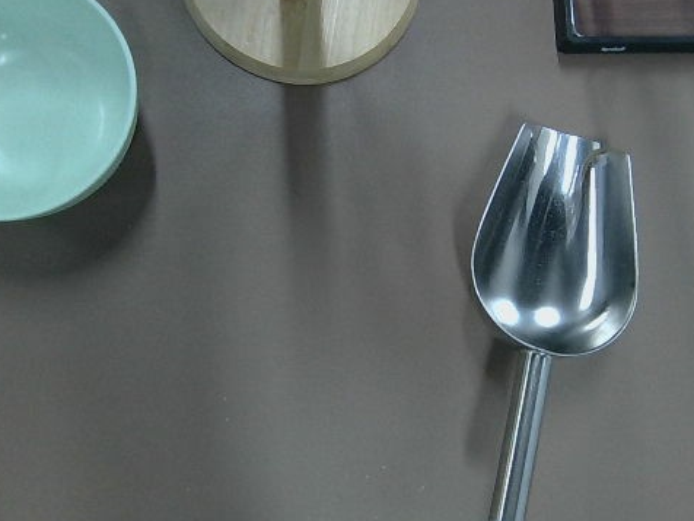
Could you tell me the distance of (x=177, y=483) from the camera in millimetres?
386

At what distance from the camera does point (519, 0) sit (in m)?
0.43

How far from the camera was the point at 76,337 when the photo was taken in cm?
39.4

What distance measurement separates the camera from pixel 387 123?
1.372 ft

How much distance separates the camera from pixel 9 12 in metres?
0.38

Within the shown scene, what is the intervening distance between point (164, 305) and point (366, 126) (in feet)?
0.53

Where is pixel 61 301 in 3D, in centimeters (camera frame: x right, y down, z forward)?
(-16.4, 2.4, 39.6)

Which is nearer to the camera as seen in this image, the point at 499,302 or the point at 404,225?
the point at 499,302

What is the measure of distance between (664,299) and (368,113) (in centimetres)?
21.8

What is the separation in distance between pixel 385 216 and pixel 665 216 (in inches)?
7.02

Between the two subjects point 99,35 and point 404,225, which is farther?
point 404,225

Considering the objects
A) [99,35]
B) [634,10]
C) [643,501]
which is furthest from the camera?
[634,10]

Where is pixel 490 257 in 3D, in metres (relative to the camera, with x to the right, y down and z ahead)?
(0.082, -0.002, 0.380)

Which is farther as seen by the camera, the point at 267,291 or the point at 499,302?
the point at 267,291

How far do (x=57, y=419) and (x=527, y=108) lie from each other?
1.101 feet

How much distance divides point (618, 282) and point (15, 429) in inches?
13.81

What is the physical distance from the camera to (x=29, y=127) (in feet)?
1.31

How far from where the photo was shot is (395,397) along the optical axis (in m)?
0.40

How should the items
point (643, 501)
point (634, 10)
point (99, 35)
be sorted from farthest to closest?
point (634, 10)
point (643, 501)
point (99, 35)

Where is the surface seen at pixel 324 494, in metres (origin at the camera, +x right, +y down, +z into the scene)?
(-0.013, 0.135, 0.389)

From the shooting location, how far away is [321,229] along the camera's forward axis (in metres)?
0.41

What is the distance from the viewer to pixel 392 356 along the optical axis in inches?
15.77

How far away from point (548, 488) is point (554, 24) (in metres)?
0.29
